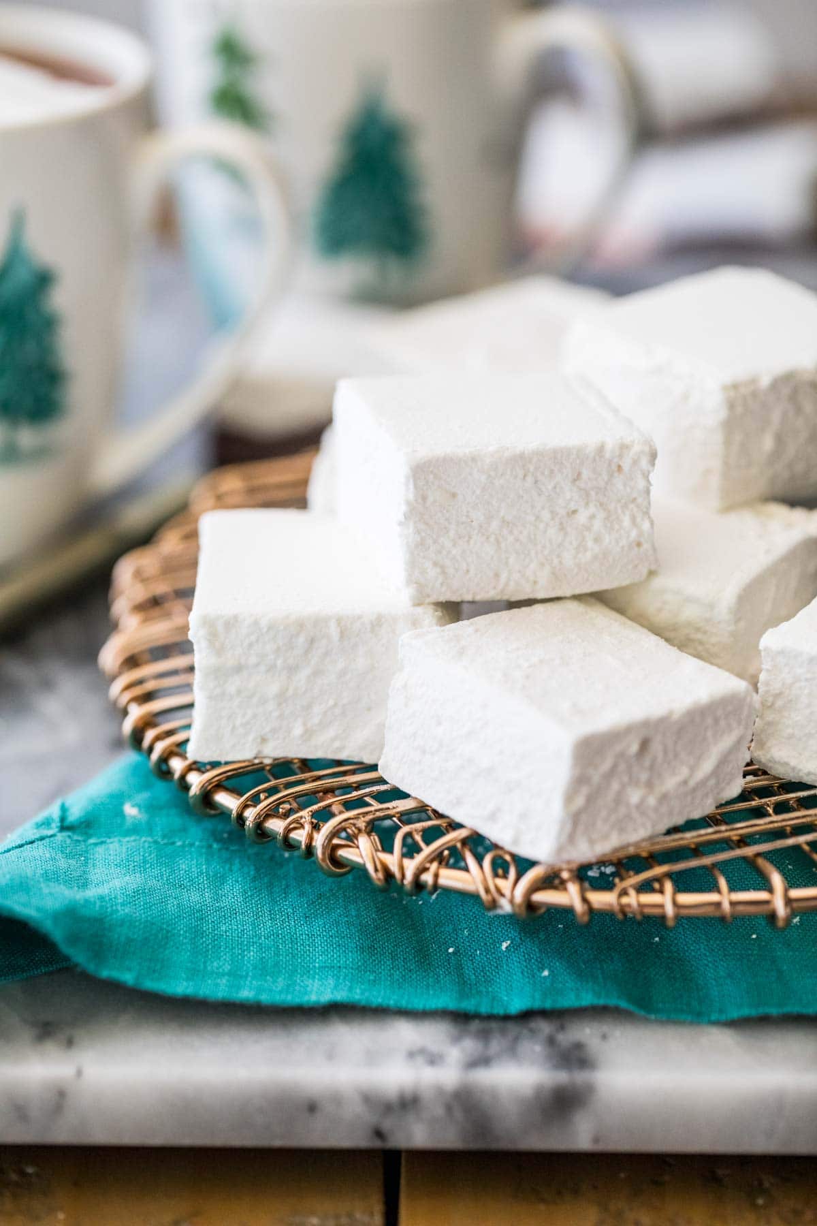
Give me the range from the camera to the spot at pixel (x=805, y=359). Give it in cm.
roughly 33.8 cm
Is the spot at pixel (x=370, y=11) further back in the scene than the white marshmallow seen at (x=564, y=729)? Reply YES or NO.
YES
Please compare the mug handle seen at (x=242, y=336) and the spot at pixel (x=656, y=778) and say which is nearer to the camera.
the spot at pixel (x=656, y=778)
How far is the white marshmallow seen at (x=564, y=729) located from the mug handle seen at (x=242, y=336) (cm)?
roughly 14.1 cm
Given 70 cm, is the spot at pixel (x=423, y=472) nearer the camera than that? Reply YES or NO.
YES
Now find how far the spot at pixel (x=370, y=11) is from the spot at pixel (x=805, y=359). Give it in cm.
roughly 13.4 cm
